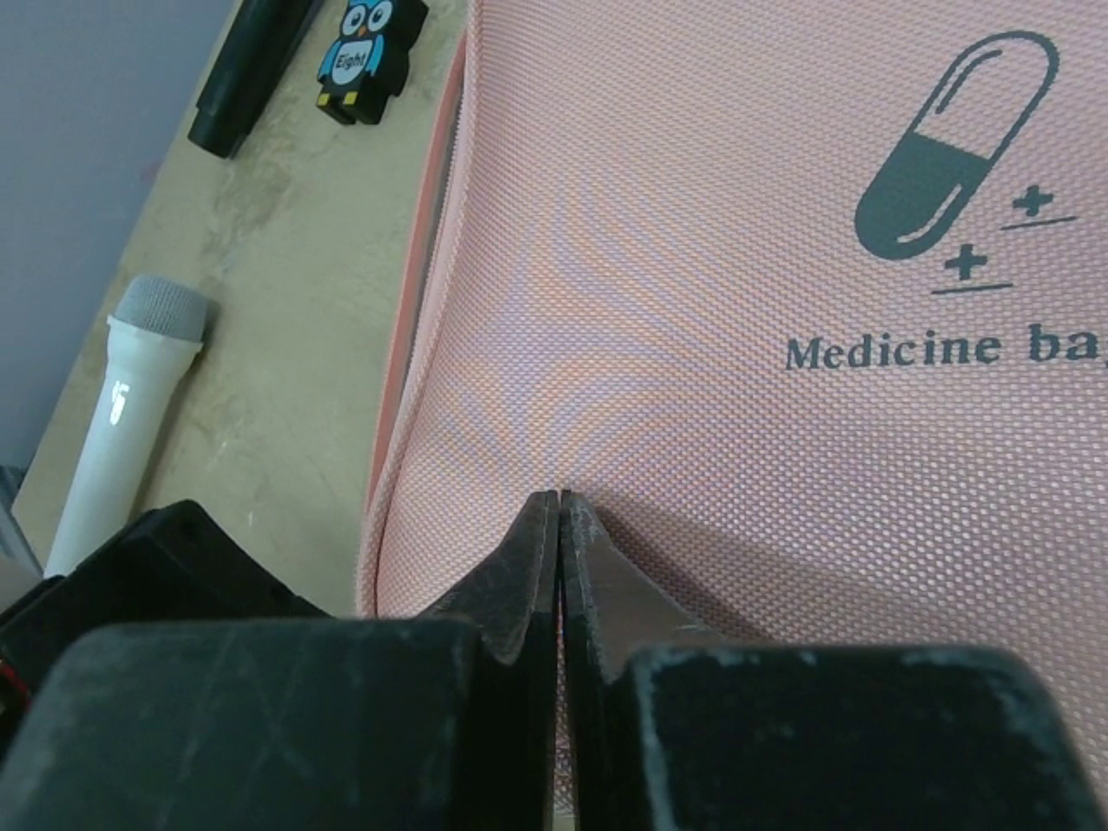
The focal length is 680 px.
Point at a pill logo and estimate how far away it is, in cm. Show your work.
Pixel: (994, 85)
Endpoints: (875, 255), (1030, 34)
Span in pixels = sqrt((1030 - 875)^2 + (255 - 34)^2) = 270 px
Actual span: about 4.7 cm
Distance = focal length * actual span / span in pixels = 680 * 4.7 / 270 = 11.8 cm
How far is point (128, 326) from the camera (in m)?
0.37
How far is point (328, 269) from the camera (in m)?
0.36
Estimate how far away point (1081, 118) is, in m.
0.12
